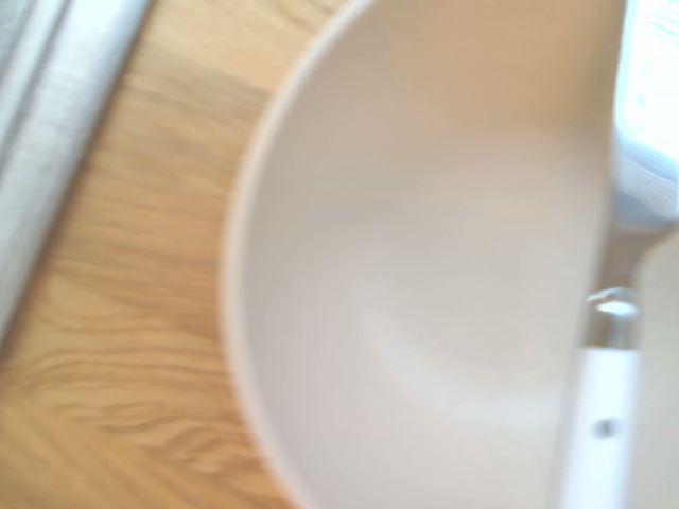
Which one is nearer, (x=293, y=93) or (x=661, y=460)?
(x=293, y=93)

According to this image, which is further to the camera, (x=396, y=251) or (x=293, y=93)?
(x=396, y=251)

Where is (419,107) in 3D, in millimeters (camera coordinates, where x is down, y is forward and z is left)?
(-48, 221, -27)

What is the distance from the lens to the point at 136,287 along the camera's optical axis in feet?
0.892

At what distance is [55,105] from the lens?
0.262 metres

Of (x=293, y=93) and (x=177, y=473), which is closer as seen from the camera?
(x=293, y=93)

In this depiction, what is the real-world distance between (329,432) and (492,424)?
79mm

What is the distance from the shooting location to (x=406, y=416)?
0.797 feet

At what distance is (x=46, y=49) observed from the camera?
26.0 cm

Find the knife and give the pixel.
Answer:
(602,425)

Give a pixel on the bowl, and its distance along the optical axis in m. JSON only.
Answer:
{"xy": [424, 266], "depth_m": 0.260}

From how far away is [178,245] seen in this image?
0.271 meters

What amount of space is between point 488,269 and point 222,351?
4.57 inches

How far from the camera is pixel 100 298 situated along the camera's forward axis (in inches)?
10.72

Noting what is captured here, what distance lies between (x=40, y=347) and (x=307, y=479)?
0.147 m

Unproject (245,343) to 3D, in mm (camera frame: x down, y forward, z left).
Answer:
(25, 173, 26)

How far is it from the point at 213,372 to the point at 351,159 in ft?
0.378

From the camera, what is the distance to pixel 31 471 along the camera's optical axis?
10.81 inches

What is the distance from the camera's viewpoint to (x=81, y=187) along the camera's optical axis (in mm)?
270
